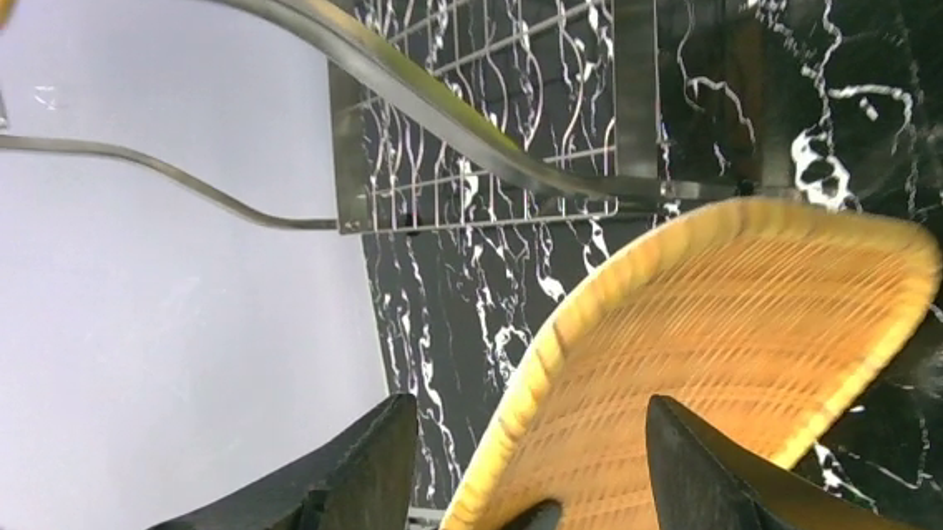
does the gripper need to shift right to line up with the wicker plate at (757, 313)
yes
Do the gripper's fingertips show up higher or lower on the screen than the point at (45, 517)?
higher
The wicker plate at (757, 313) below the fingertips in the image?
no
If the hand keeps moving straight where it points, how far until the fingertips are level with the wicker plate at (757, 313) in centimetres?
~7.4 cm
